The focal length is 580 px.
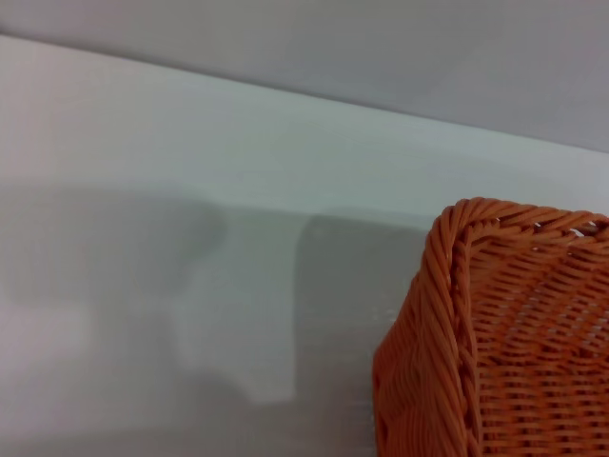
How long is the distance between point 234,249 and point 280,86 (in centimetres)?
11.7

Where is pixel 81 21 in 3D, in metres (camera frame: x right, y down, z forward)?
(-0.114, -0.110, 0.308)

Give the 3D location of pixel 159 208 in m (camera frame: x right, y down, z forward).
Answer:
(-0.071, -0.012, 0.297)

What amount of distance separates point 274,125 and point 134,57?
8.8 centimetres

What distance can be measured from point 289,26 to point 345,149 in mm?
81

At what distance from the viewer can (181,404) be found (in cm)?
26.1

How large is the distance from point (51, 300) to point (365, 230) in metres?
0.172

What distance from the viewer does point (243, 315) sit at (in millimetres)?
289

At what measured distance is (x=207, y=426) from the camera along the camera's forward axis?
0.856ft

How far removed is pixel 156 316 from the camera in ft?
0.896

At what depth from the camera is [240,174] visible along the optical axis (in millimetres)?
324

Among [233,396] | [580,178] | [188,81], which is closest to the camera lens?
[233,396]

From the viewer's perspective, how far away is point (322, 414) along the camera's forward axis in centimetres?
28.2

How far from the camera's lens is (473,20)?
32.4 cm

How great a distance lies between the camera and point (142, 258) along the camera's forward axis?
28.2cm

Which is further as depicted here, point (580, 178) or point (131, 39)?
point (580, 178)

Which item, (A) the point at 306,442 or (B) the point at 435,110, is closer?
(A) the point at 306,442

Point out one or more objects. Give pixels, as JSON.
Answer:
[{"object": "orange basket", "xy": [445, 323]}]
